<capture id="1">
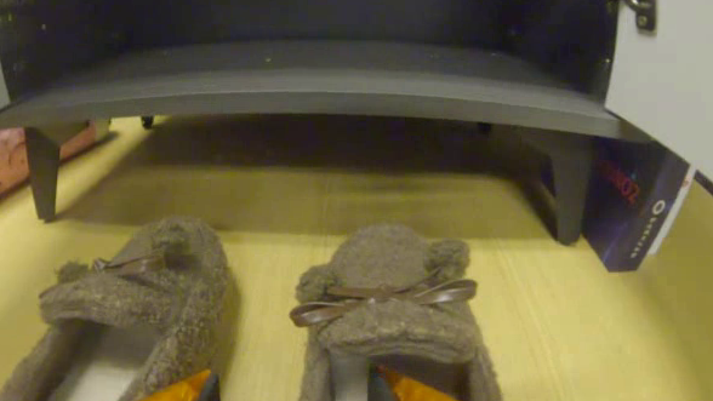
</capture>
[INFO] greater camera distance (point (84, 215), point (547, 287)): Point (84, 215).
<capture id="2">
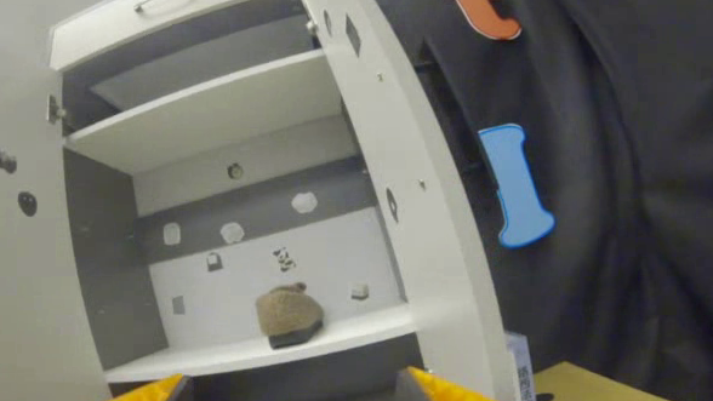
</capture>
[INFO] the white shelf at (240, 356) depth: 0.488 meters.
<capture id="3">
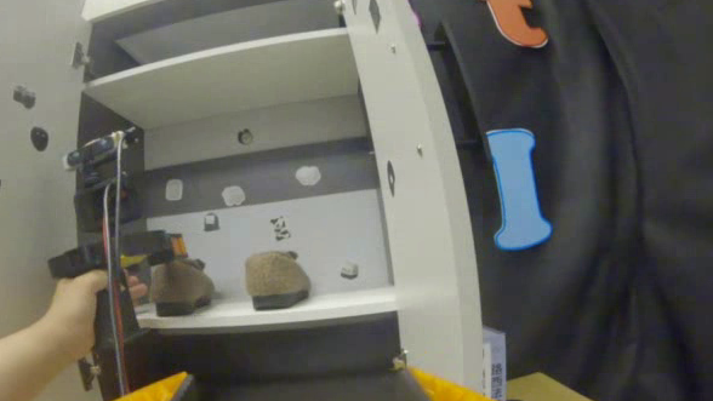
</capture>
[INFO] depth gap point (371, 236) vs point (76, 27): 0.286 meters.
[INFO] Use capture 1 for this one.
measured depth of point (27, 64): 0.237 meters.
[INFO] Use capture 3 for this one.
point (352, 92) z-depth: 0.812 meters.
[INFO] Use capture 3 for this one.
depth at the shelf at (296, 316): 0.470 meters.
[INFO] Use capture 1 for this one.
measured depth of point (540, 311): 0.260 meters.
